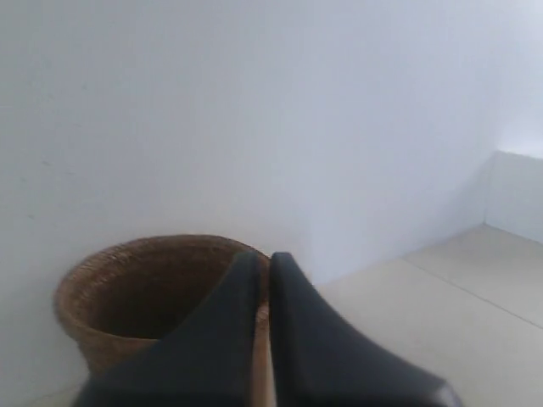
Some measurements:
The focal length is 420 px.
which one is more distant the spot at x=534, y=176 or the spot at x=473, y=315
The spot at x=534, y=176
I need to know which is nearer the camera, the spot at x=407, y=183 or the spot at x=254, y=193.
The spot at x=254, y=193
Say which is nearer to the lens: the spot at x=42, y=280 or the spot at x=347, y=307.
The spot at x=42, y=280
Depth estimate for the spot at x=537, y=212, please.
Around 105.6 centimetres
